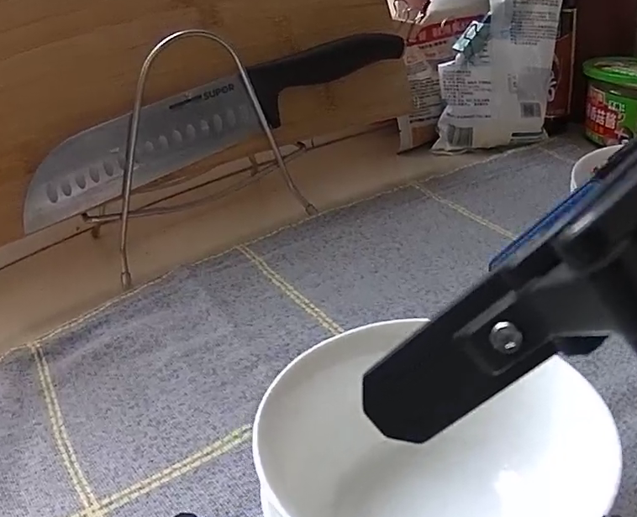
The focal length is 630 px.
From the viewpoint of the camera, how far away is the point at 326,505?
0.605ft

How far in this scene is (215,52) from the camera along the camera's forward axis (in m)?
0.413

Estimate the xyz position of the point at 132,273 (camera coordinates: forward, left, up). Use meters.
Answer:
(0.414, 0.126, -0.007)

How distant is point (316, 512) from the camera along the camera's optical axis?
17.9cm

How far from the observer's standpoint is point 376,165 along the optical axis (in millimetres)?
530

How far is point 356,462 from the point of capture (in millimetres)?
200

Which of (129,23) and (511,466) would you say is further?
(129,23)

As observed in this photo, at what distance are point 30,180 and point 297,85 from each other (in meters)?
0.190

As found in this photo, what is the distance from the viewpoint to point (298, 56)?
427 millimetres

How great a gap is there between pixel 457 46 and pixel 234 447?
0.386 m

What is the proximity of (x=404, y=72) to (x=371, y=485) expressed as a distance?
0.368 metres

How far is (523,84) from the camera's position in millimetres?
523

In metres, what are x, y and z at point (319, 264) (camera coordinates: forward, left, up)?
(0.398, -0.001, -0.004)

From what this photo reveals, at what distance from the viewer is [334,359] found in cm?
20.4

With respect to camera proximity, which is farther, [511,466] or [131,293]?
[131,293]

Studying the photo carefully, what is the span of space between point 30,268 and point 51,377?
152mm

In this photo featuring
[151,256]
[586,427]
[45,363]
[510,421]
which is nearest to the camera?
[586,427]

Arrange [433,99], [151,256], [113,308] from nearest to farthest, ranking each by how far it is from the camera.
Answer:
[113,308]
[151,256]
[433,99]

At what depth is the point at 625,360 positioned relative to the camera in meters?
0.289

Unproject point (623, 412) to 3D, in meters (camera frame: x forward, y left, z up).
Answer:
(0.259, -0.141, -0.068)

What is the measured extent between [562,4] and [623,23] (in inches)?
4.34

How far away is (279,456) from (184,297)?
0.212 meters

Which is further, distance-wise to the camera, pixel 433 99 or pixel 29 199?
pixel 433 99
